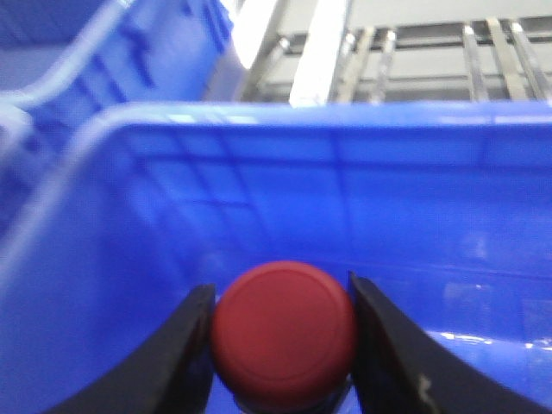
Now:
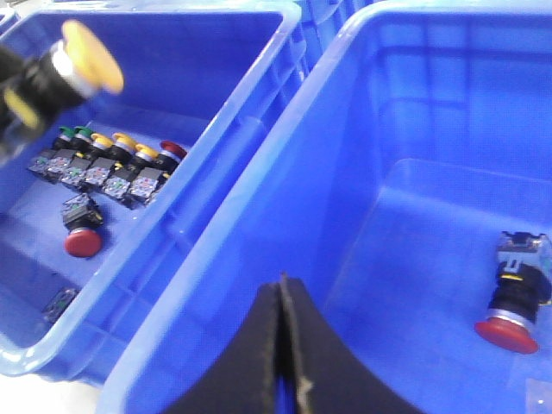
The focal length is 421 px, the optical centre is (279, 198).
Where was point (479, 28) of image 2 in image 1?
[231, 138]
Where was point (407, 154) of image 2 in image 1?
[213, 249]
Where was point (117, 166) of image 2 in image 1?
out of view
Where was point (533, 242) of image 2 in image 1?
hidden
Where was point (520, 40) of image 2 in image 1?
[276, 148]
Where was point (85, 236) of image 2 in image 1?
out of view
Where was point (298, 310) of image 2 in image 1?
on the gripper
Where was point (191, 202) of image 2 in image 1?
out of view
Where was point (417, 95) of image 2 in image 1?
[199, 198]
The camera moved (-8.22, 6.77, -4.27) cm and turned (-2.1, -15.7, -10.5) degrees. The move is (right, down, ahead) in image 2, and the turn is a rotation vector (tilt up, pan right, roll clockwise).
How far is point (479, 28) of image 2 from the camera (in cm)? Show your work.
In image 1: (231, 138)
Lens distortion: small
Without the rotation = (231, 138) rotated by (2.1, 15.7, 10.5) degrees = (360, 124)
Shift in x = 360 - 479 = -119 px
Pixels from centre = 360 - 279 = 81 px
Depth = (focal length * move right - pixels from centre * move ahead) / shift = (421 * (-8.22) - 81 * (-4.27)) / (-119) = (-3460.62 - (-345.87)) / (-119) = -3114.75 / (-119) = 26.2 cm
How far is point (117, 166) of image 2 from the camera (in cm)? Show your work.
In image 1: out of view, so can't triangulate
Depth by eye: about 50.6 cm
